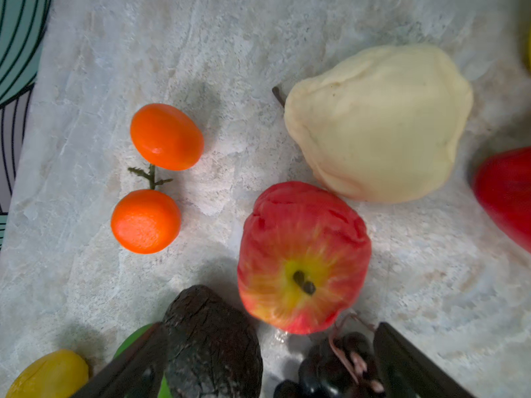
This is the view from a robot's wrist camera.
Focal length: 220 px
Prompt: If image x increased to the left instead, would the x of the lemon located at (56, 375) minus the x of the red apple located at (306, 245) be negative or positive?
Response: positive

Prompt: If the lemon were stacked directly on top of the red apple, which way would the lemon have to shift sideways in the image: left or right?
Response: right

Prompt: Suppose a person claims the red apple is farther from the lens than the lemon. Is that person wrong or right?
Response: wrong

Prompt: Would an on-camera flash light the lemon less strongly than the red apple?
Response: yes

